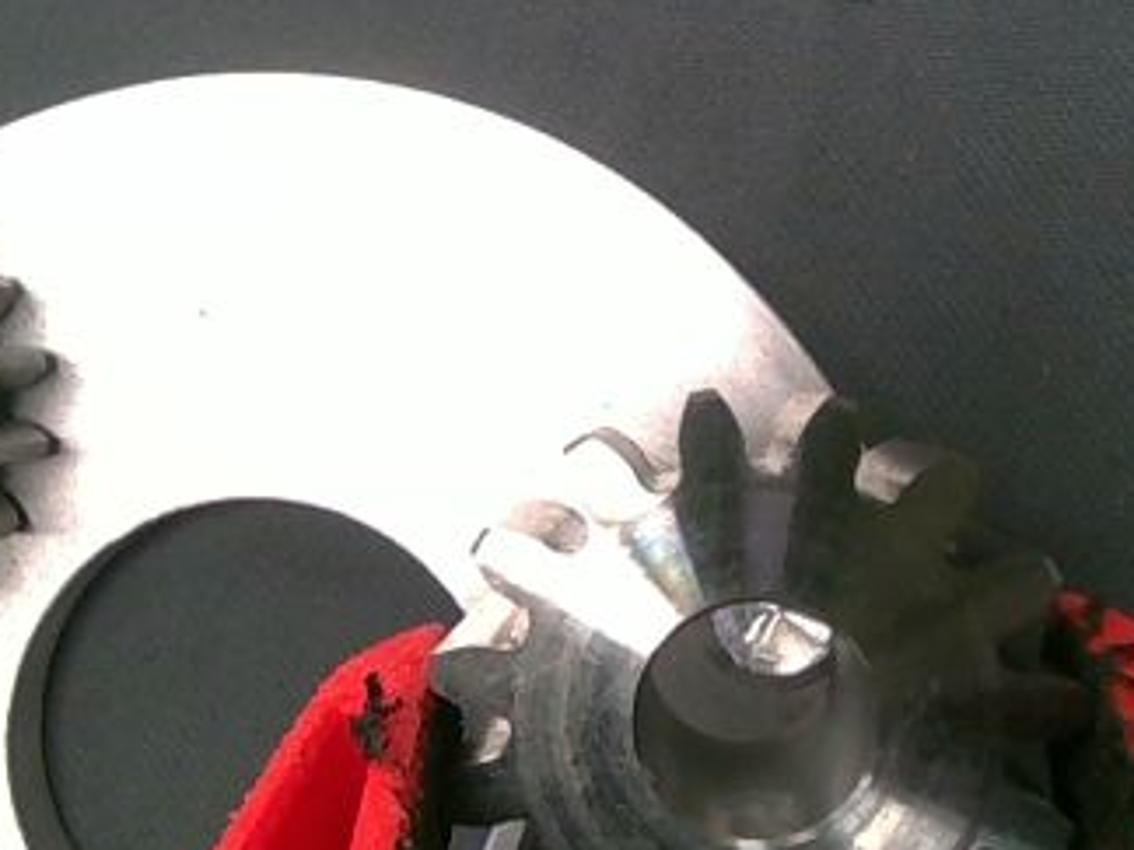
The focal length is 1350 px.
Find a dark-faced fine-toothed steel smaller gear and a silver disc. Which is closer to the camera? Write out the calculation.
Dark-faced fine-toothed steel smaller gear: pixel (694, 792), depth ~ 8.5 cm
Silver disc: pixel (344, 295), depth ~ 14.0 cm
Comparison: 8.5 < 14.0
Closer to the camera: dark-faced fine-toothed steel smaller gear
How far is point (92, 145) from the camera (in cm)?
14.1
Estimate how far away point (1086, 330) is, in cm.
14.7
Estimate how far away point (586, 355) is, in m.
0.14
